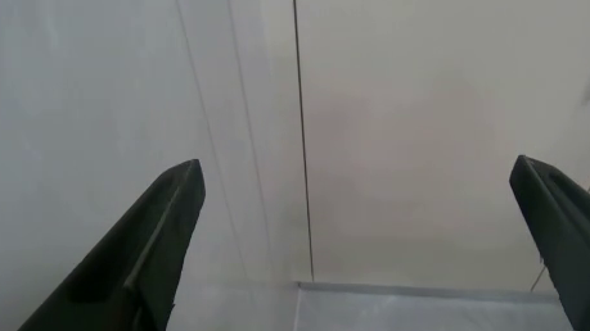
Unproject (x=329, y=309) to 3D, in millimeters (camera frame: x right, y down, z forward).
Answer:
(68, 283, 809)

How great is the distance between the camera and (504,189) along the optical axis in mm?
542

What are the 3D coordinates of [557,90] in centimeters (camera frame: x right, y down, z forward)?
(28.1, -8.1, 43.4)

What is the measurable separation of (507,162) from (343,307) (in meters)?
0.446

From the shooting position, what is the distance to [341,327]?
78.5 centimetres

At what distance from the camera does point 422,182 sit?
0.564m

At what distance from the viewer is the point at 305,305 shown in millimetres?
817

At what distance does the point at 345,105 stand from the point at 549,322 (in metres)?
0.633

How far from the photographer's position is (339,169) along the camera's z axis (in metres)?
0.575

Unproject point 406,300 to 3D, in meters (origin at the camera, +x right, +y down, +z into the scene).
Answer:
(0.224, 0.271, 0.814)

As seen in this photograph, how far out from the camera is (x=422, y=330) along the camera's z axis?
0.773 m

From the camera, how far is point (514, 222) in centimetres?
58.6

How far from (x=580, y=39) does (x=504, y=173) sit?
186 millimetres

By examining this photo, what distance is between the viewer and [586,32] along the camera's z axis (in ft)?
1.279

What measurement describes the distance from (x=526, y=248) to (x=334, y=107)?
1.251ft

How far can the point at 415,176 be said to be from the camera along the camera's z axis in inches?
21.99
